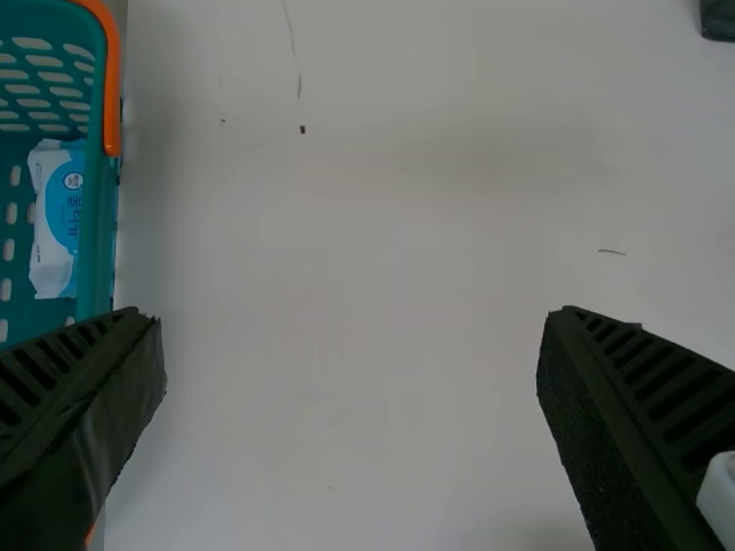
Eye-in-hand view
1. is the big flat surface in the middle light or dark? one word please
light
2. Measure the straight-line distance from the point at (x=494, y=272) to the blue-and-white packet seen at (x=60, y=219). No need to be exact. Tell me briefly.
The distance is about 37 centimetres.
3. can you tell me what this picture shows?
a gripper's two dark jaws are over a mostly bare, pale surface with a few marks on it, and a basket holding a packet is at the left.
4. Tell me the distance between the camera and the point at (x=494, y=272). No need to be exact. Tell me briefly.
Somewhere near 39 centimetres.
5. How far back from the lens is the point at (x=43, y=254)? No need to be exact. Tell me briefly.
Close to 45 centimetres.
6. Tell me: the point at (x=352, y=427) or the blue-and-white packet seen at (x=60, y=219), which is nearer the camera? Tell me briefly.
Going with the point at (x=352, y=427).
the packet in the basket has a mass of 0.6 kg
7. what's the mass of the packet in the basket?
0.6 kg
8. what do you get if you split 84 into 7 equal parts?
each part is 12.
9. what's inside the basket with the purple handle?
the handle is orange, not purple; there's a packet inside
